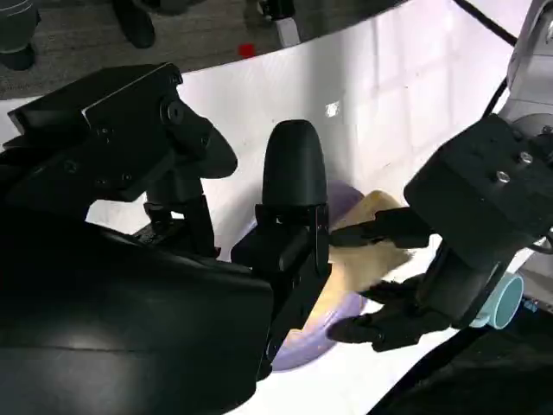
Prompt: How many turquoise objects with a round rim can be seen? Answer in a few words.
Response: Just one

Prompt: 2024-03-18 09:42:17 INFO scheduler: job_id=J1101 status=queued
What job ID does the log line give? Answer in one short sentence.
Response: The job ID is J1101.

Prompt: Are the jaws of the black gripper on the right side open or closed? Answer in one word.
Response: Open

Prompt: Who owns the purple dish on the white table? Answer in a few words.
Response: Can't tell from the photo

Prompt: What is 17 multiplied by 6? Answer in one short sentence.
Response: 17 multiplied by 6 is 102.

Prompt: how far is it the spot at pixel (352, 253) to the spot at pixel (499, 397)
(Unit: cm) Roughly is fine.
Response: 72 cm

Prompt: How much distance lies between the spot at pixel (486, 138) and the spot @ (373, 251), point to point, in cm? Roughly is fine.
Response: 12 cm

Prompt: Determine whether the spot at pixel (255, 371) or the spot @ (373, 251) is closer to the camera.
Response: The spot at pixel (255, 371)

